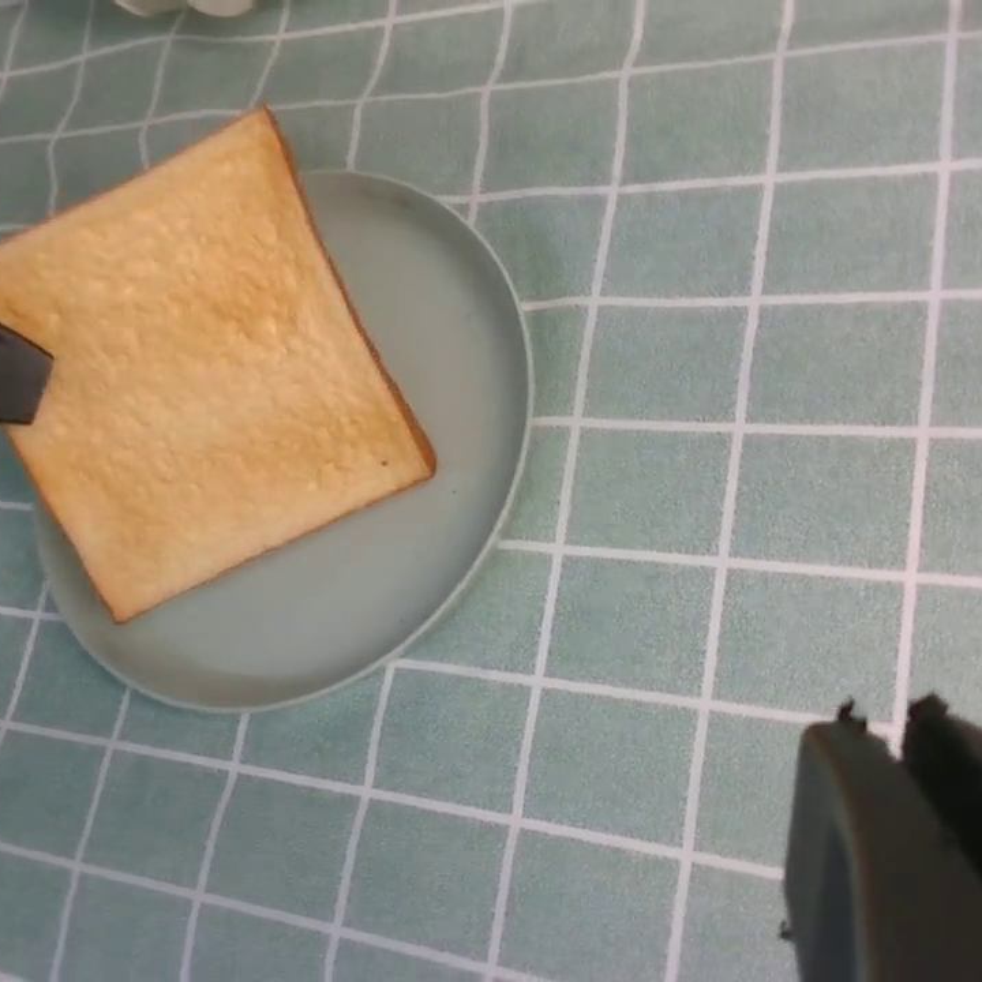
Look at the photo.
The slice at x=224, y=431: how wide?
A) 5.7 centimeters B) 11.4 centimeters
B) 11.4 centimeters
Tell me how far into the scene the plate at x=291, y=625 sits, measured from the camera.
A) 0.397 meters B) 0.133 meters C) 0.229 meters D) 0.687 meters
A) 0.397 meters
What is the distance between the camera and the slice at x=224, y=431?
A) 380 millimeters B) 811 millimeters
A) 380 millimeters
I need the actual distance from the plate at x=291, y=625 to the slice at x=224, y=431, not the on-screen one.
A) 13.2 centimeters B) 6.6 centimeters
B) 6.6 centimeters
